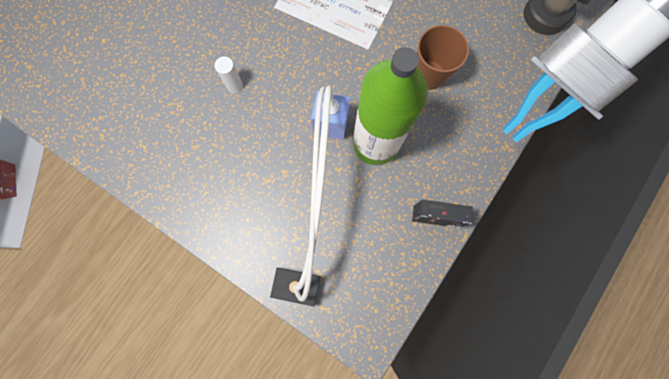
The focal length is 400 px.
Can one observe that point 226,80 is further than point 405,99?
Yes

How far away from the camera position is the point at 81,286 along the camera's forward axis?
142.5 centimetres

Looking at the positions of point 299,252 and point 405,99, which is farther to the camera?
point 299,252

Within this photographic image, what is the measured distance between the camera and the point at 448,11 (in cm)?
81.3

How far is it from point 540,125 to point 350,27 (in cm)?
43.7

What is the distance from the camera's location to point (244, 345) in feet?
4.560

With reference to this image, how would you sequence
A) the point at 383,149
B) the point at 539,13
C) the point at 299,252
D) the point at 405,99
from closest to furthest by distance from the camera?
the point at 405,99 < the point at 383,149 < the point at 299,252 < the point at 539,13

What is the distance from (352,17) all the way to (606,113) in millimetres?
566

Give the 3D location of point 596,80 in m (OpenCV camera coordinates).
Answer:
(0.306, -0.126, 0.469)

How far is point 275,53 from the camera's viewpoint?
2.603 feet

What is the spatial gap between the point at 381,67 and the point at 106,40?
0.607 meters

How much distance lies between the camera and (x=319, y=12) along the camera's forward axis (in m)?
0.811

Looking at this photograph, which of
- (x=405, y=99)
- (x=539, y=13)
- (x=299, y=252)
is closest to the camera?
(x=405, y=99)

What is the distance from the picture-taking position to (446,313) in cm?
98.5

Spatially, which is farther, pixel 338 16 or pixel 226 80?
pixel 338 16

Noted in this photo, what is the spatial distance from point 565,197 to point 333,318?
0.497 meters

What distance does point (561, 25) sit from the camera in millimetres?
772

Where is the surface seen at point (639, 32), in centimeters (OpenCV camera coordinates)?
(32.5, -16.7, 42.9)

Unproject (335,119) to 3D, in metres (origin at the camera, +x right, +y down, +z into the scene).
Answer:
(0.002, -0.118, 0.679)

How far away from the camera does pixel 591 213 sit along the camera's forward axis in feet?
2.108

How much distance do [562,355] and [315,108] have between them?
19.93 inches

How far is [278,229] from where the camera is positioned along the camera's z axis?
0.727 meters

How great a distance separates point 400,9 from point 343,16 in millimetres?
117
